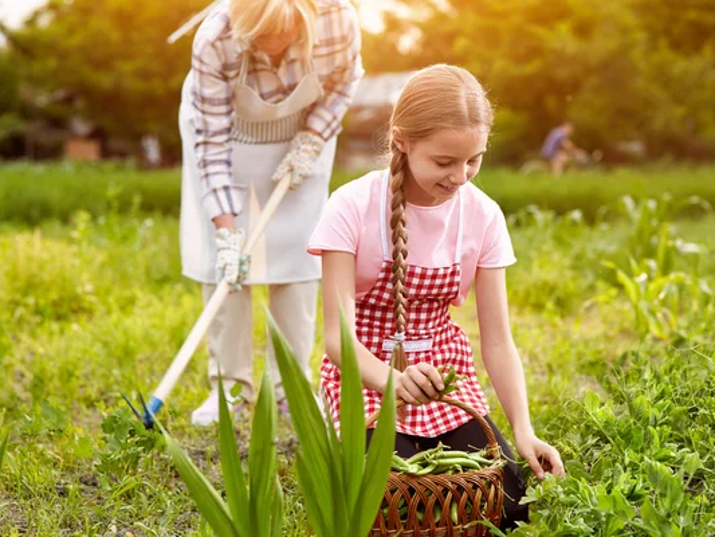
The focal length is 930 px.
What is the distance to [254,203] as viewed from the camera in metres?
3.31

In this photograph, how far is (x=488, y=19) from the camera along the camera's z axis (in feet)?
66.3

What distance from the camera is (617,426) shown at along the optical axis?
2194mm

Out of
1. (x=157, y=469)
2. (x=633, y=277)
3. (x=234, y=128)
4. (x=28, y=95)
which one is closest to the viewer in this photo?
(x=157, y=469)

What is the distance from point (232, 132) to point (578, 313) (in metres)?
2.45

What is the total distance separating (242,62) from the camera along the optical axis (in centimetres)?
304

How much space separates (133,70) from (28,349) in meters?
18.7

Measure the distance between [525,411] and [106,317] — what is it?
3.00m

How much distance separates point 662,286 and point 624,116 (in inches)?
559

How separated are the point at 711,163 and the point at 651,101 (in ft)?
8.68

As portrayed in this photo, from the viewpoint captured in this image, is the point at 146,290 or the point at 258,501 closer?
the point at 258,501

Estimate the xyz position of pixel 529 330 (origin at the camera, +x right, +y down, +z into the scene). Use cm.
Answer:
(81, 29, 439)

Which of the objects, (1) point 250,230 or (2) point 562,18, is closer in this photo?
(1) point 250,230

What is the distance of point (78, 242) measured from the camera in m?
6.14

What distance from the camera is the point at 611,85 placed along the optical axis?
17335 millimetres

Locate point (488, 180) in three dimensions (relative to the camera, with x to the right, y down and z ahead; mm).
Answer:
(1371, -916, 9753)

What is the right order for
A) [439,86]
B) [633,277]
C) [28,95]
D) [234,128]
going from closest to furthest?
[439,86], [234,128], [633,277], [28,95]

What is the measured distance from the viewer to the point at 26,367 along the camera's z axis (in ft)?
12.6

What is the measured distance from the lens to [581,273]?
5.74m

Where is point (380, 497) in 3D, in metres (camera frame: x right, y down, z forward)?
(0.04, 0.39, 1.61)

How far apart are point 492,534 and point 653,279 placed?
2741 millimetres

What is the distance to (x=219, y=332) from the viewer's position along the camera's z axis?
334cm

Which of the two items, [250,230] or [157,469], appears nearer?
[157,469]
